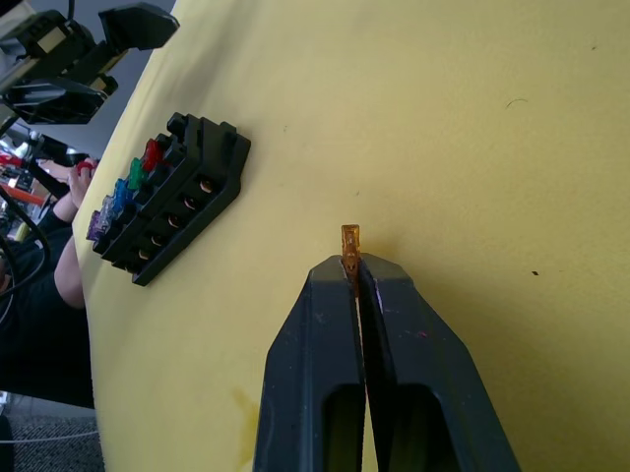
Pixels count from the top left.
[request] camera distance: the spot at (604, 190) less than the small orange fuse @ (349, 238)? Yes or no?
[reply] Yes.
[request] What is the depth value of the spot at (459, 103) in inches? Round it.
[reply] Approximately 4 in.
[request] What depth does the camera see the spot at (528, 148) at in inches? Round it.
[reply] Approximately 3 in.
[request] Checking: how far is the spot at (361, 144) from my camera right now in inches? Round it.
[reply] Approximately 5 in.
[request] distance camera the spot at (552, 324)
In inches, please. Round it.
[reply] Approximately 3 in.
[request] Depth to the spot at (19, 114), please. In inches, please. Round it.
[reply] Approximately 10 in.
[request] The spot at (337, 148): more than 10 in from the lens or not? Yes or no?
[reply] No.
